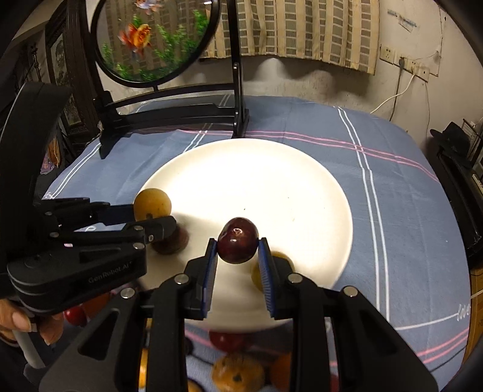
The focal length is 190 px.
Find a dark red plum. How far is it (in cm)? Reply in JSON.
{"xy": [238, 244], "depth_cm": 10.5}
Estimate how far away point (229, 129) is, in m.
0.37
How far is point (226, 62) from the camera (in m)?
0.77
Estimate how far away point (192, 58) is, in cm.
24.9
